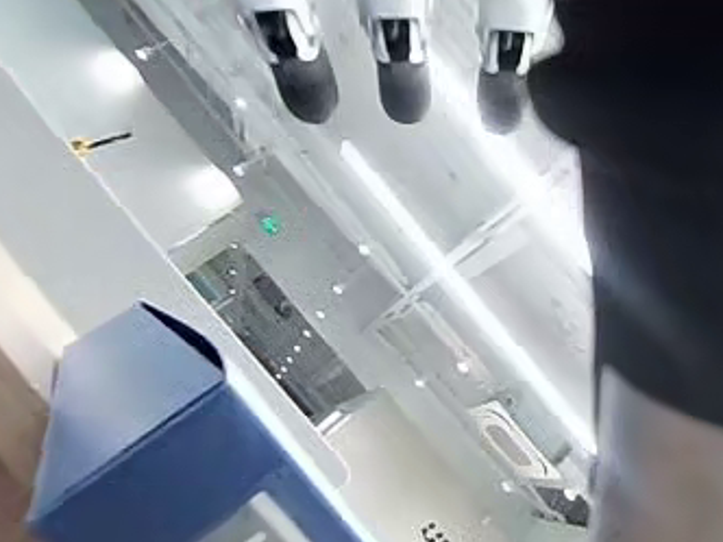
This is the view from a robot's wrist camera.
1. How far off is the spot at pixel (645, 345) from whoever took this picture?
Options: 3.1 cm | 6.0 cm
6.0 cm
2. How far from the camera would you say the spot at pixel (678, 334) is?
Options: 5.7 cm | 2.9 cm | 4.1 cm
5.7 cm
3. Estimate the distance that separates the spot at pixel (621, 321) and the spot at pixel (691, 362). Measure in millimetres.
8 mm
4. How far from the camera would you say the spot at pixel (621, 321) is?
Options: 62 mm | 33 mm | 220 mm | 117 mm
62 mm
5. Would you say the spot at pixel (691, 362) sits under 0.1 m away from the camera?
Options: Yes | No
Yes
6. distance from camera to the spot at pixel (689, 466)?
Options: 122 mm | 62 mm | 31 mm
62 mm
